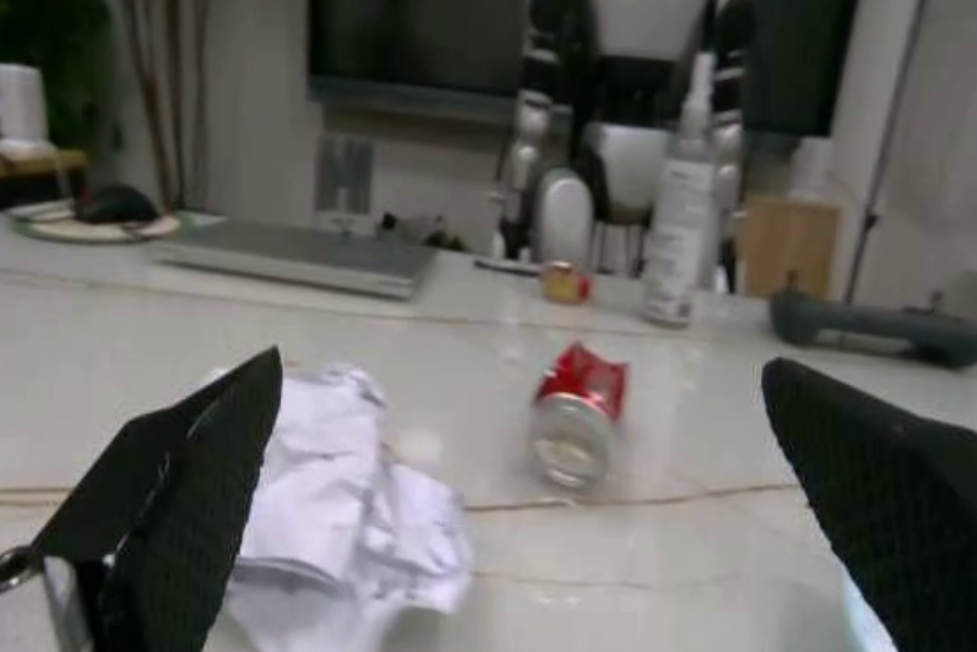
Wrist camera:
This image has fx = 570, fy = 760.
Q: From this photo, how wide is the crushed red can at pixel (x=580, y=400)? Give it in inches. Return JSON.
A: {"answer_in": 1.8}
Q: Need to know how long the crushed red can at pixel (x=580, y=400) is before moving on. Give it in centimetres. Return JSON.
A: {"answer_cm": 8.7}
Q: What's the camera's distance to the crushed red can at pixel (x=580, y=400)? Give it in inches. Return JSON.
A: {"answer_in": 12.4}
